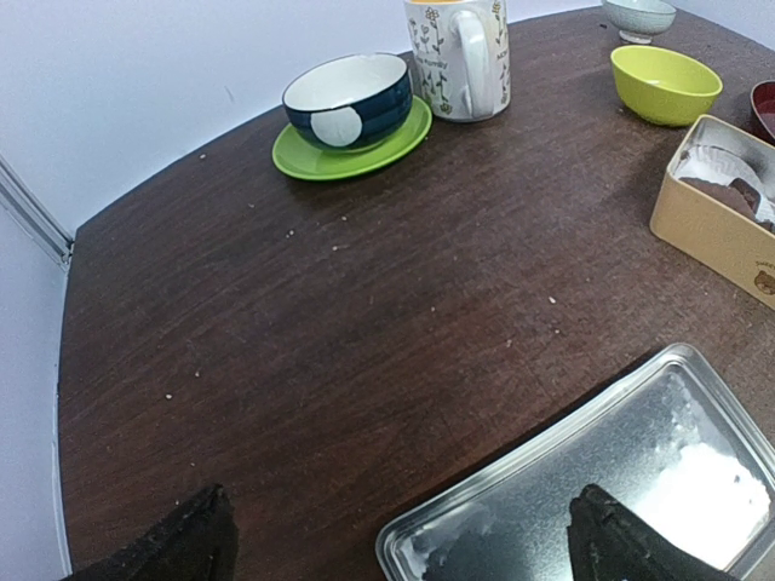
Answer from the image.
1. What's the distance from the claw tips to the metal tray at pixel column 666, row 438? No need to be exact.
15 cm
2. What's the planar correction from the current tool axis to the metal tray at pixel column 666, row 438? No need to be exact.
13 cm to the right, 5 cm down
